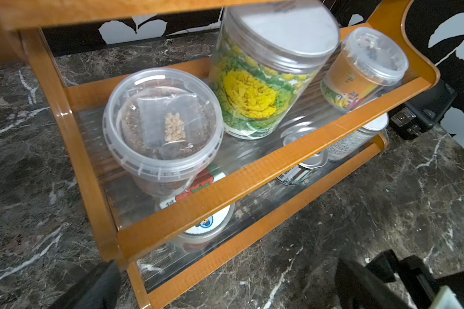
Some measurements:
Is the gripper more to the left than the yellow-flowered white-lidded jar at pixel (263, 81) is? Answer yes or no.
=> yes
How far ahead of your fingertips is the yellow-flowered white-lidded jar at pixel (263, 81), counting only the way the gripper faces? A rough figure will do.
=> I'd say 10 centimetres.
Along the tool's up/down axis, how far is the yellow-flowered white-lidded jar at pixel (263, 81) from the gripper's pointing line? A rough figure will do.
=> Jog 5 centimetres up.
